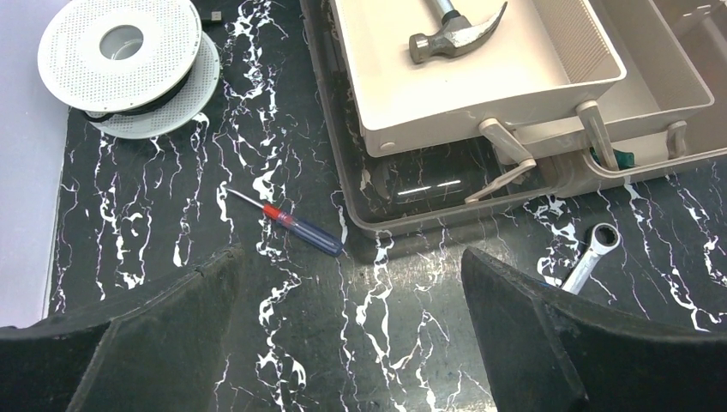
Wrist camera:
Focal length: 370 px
Comparing the spot at pixel (138,390) with the spot at pixel (280,285), the nearer to the camera is the spot at pixel (138,390).
As the crow flies, the spot at pixel (77,268) to the spot at pixel (138,390) is 455 millimeters.
In camera coordinates, the spot at pixel (699,146) has a depth of 439 millimeters.
Between the spot at pixel (517,132) and the spot at pixel (155,196), the one lying at greater depth is the spot at pixel (155,196).
In this photo, of the spot at pixel (573,110) and the spot at pixel (77,268), the more distant one is the spot at pixel (77,268).
